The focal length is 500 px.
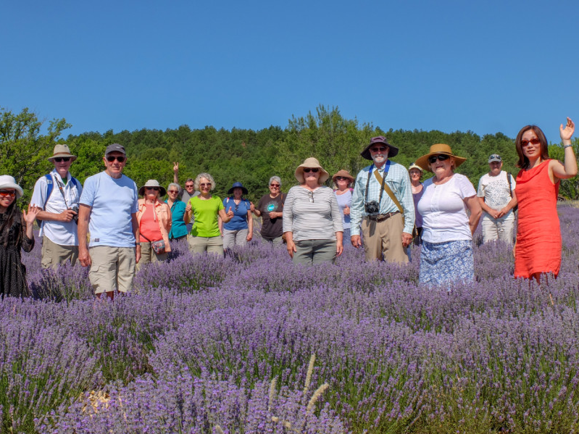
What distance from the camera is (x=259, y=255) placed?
701 centimetres

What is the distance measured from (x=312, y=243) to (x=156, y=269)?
5.85ft

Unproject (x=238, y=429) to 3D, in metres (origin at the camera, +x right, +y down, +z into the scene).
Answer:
(-0.18, 0.73, 1.71)

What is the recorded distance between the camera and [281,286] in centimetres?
456

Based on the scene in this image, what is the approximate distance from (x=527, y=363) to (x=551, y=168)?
5.85 feet

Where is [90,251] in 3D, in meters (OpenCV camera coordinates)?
(-1.61, 0.28, 3.98)

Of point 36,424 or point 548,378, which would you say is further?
point 548,378

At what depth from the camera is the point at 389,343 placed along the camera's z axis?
2.54 m

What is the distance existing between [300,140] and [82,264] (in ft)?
154

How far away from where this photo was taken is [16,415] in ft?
7.06

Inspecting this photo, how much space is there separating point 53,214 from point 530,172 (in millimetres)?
3946

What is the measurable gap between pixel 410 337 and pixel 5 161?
93.5ft

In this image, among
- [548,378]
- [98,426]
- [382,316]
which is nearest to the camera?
[98,426]

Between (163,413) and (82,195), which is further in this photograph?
(82,195)

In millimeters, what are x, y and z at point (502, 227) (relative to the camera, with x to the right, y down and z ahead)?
(3001, 143, 7097)

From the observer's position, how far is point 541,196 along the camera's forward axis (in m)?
3.56

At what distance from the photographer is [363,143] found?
157 feet

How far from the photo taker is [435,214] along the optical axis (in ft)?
12.6

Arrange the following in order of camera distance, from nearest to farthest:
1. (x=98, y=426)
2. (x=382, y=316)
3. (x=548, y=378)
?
(x=98, y=426) < (x=548, y=378) < (x=382, y=316)

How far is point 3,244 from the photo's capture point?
3836 mm

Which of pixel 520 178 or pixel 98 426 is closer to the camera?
pixel 98 426

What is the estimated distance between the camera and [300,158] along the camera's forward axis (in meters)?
49.0

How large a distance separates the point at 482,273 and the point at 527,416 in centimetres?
295
